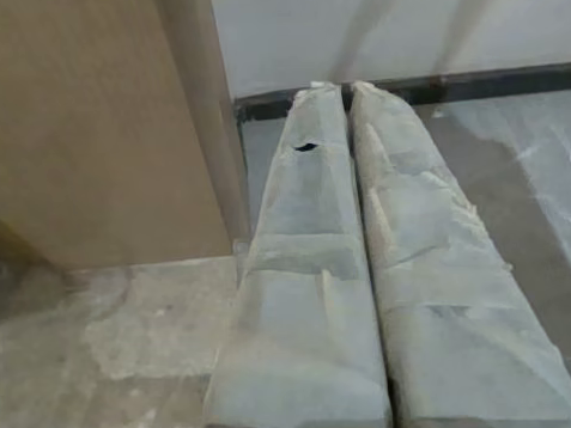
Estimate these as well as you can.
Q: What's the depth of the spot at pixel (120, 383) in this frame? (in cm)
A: 75.7 centimetres
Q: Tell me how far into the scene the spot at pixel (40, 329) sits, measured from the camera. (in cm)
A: 77.0 centimetres
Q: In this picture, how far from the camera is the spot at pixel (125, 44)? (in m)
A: 0.380 metres
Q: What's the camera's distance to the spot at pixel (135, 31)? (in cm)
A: 36.8 centimetres
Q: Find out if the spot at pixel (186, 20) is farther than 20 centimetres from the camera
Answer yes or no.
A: yes
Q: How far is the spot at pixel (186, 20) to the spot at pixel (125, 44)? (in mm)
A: 32 millimetres
